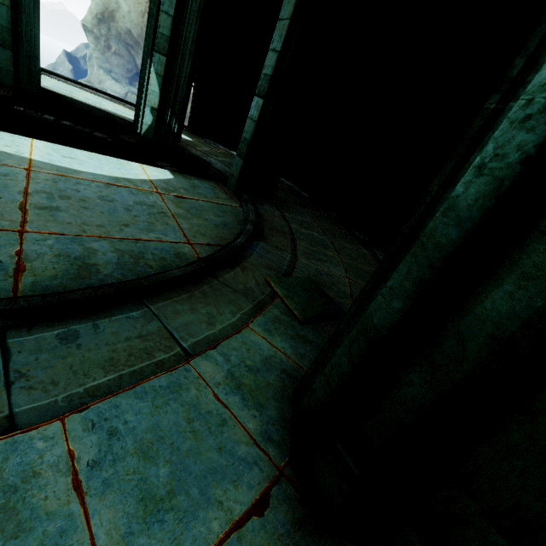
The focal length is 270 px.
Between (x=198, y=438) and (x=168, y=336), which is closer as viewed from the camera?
(x=198, y=438)

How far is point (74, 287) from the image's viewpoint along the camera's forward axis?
224cm

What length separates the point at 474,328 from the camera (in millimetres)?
1062

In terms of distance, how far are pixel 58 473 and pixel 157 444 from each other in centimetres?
42

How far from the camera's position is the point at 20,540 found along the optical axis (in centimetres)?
104

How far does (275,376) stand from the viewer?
2.19 meters

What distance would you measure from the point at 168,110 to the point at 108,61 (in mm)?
46462

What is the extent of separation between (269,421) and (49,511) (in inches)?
45.5

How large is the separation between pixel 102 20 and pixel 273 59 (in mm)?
50249

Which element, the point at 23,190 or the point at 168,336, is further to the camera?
the point at 23,190

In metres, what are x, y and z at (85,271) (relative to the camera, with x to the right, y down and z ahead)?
(-1.67, -0.01, 2.43)

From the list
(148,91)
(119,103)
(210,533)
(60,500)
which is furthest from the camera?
(119,103)

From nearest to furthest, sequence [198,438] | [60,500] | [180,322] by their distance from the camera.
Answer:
[60,500] < [198,438] < [180,322]

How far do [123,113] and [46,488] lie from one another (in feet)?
33.7

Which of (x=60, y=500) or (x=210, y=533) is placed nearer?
(x=60, y=500)

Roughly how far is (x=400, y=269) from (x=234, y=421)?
137cm

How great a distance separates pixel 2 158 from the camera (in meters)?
3.51

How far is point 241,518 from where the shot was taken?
4.47 ft

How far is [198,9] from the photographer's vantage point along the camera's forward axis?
20.3ft

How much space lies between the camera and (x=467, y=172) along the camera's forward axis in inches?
43.6

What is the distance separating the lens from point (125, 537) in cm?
116

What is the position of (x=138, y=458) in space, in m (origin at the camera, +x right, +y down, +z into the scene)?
(-0.69, 0.95, 1.40)

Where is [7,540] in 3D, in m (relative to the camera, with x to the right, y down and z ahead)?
(-1.01, 1.01, 1.03)
